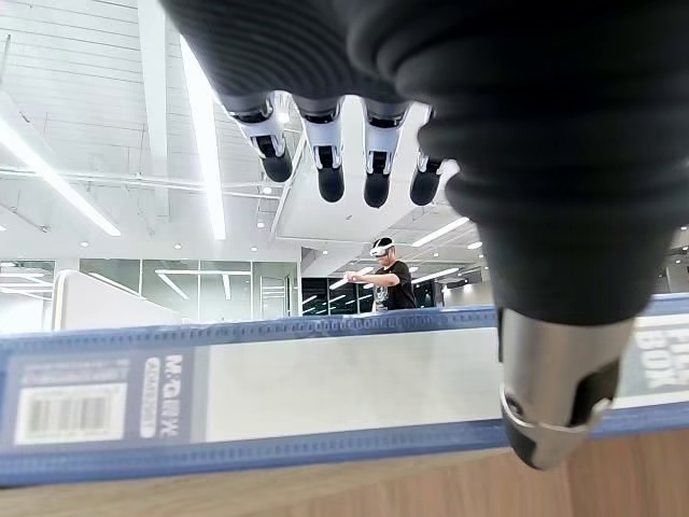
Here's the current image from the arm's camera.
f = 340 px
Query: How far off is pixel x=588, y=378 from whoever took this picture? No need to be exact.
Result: 8 cm.
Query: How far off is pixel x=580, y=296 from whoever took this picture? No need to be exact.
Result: 7 cm.
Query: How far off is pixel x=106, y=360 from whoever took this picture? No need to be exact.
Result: 10 cm.
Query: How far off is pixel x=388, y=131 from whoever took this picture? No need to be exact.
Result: 15 cm.
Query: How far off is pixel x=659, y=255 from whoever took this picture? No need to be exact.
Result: 6 cm.
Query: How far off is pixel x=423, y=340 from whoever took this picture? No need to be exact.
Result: 11 cm.
